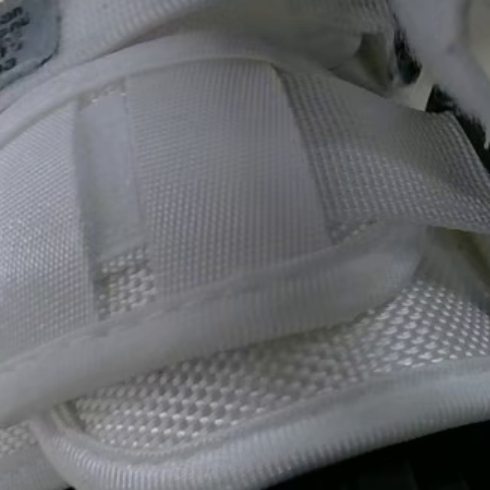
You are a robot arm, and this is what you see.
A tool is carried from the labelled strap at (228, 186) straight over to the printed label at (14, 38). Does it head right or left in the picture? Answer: left
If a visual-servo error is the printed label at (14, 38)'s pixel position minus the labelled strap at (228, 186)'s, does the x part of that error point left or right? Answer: left
